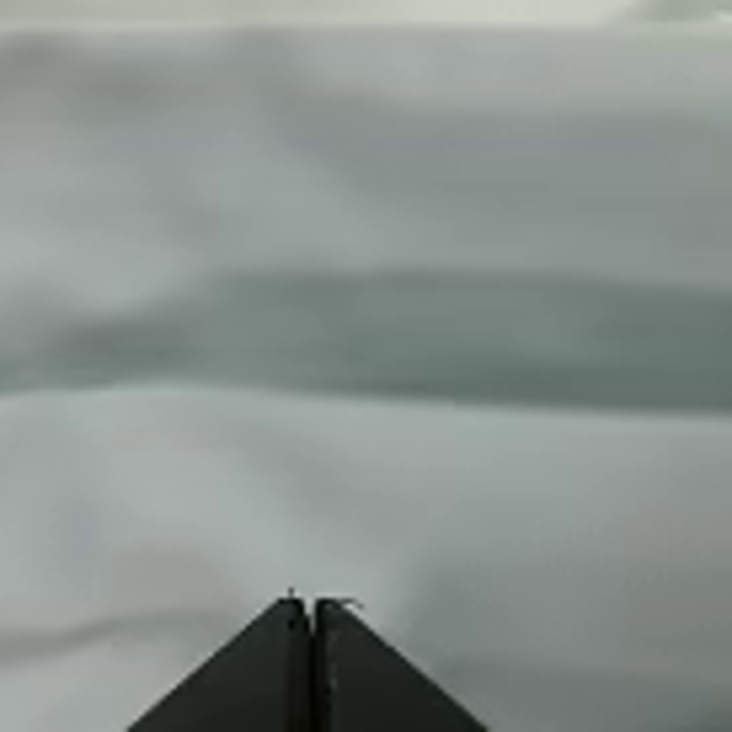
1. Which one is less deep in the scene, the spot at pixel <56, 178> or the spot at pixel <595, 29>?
The spot at pixel <56, 178>
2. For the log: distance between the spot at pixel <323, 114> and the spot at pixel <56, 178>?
65 mm
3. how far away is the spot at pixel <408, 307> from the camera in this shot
306 mm
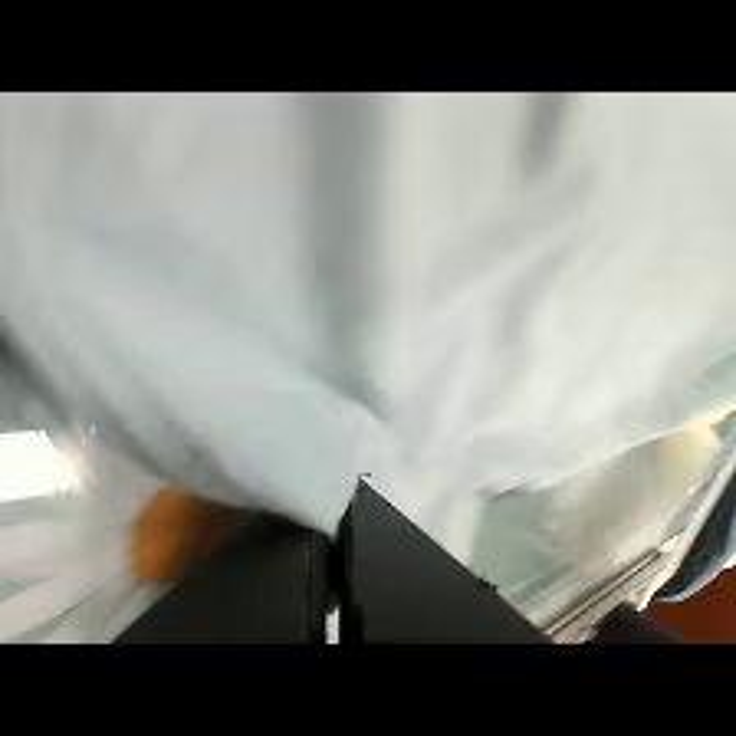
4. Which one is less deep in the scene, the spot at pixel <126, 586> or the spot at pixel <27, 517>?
The spot at pixel <27, 517>
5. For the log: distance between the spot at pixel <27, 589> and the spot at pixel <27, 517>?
21 mm
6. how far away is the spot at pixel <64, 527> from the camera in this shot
180 mm
